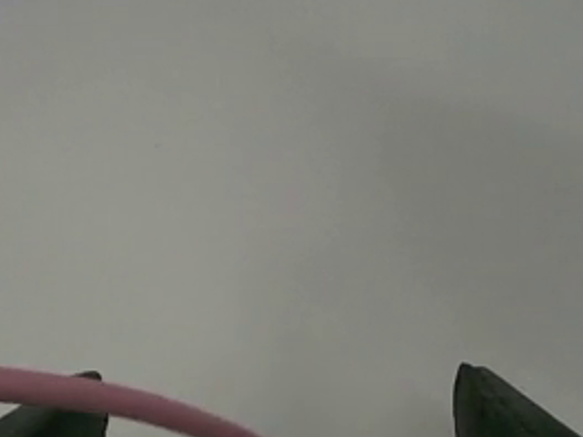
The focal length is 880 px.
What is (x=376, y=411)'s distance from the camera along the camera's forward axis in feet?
0.62

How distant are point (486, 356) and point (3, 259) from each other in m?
0.14

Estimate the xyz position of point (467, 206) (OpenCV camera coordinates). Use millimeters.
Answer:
(39, -3, 196)

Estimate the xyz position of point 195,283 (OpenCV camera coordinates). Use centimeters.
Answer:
(-2.4, 1.7, 22.1)

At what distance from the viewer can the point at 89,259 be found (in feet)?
0.79

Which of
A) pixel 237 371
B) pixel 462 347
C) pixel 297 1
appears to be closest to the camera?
pixel 462 347

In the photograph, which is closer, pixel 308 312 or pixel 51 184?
pixel 308 312

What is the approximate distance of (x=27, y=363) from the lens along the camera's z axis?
23.7cm

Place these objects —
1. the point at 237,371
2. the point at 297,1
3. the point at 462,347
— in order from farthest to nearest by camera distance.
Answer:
the point at 297,1
the point at 237,371
the point at 462,347

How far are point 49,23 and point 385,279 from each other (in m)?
0.14

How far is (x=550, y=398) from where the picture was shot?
174 millimetres

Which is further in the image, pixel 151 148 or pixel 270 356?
pixel 151 148

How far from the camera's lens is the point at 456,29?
0.698ft

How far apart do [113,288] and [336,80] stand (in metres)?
0.08

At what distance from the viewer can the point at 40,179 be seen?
25.7cm

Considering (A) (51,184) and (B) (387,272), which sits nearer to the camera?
(B) (387,272)

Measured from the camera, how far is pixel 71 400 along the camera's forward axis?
0.423 feet

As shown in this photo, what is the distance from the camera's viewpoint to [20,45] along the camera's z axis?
0.28 meters

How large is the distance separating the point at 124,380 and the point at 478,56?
0.387 feet

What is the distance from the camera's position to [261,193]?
22.2 centimetres

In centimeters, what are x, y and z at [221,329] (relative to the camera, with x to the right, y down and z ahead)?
(-1.7, 2.8, 21.3)

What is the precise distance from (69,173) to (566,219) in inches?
5.52

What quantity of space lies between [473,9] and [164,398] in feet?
0.39
